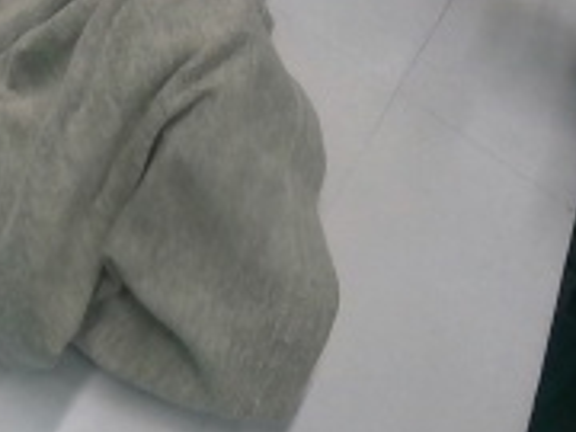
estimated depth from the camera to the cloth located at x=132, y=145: 7.6 inches.
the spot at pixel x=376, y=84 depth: 13.9 inches.
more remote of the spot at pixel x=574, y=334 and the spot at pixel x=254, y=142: The spot at pixel x=574, y=334.
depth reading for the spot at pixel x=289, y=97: 9.0 inches.
